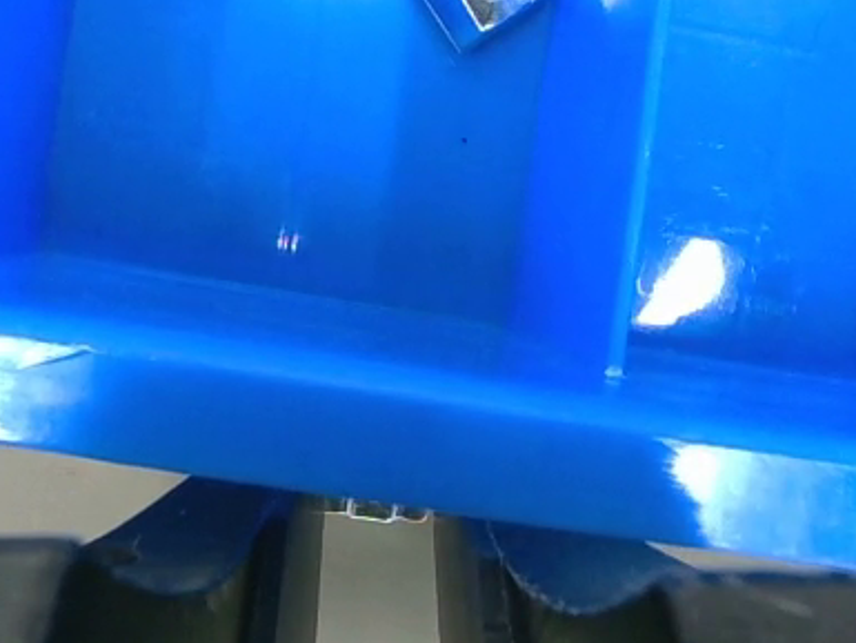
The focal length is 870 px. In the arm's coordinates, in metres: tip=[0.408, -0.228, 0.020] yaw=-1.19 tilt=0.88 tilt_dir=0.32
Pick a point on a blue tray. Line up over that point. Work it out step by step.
Blue tray: at (694, 263)
Going straight down, the gripper lands at: (377, 393)
Error right in the picture ≈ 0.054 m
Error up in the picture ≈ 0.022 m
Picture right, in the arm's axes = (cos(yaw), sin(yaw)) = (cos(-1.19), sin(-1.19)) = (0.372, -0.928)
Picture up, in the arm's axes = (-sin(yaw), cos(yaw)) = (0.928, 0.372)
Move = error right * picture right + error up * picture up = 0.054 * (0.372, -0.928) + 0.022 * (0.928, 0.372) = (0.041, -0.042) m
Goal = tip + move = (0.408, -0.228) + (0.041, -0.042) = (0.449, -0.270) m
Length of the move = sqrt(0.041^2 + (-0.042)^2) = 0.059 m
Lined up before moving (within 0.02 m)? 0.059 >= 0.02, so no
